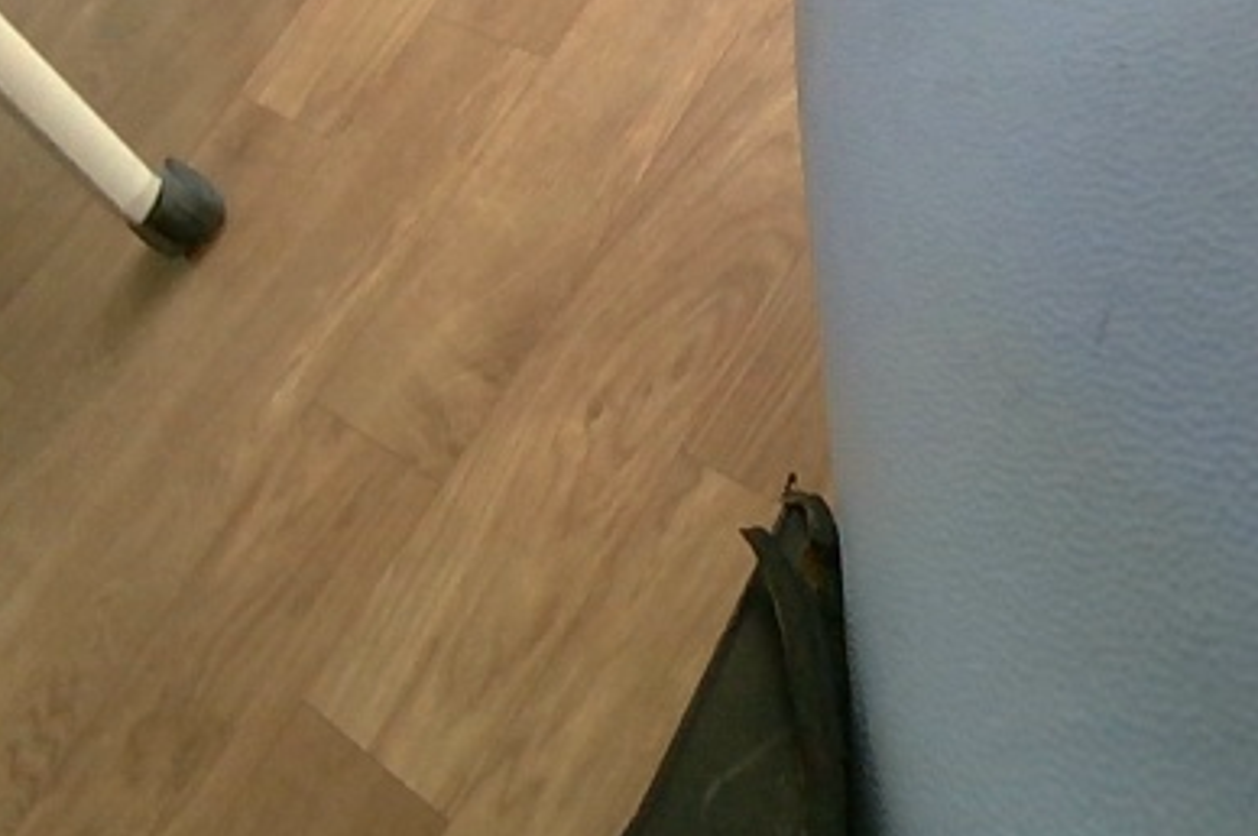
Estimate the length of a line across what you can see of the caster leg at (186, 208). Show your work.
Actual size ≈ 5.3 cm
Edge pixels: (164, 254), (203, 176)
Size in the image = √((203 - 164)² + (254 - 176)²) = 87 px
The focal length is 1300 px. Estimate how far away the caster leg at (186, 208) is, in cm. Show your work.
Distance from the camera = focal length · actual size / size in the image = 1300 · 5.3 / 87 = 79.2 cm
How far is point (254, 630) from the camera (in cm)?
68.1
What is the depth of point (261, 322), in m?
0.766
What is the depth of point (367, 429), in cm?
70.7
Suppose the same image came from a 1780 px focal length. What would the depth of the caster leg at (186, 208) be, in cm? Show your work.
Distance from the camera = focal length · actual size / size in the image = 1780 · 5.3 / 87 = 108.4 cm
